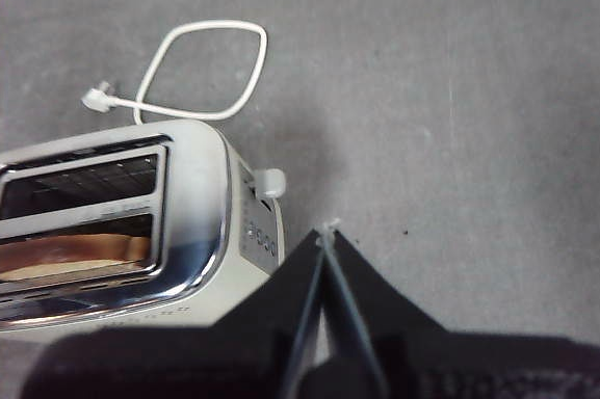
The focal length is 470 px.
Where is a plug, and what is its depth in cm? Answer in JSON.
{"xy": [97, 100], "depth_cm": 63.0}
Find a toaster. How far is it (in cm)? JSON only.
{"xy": [145, 224], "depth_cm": 36.7}
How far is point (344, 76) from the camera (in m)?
0.602
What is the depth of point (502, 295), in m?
0.456
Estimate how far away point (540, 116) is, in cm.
52.8
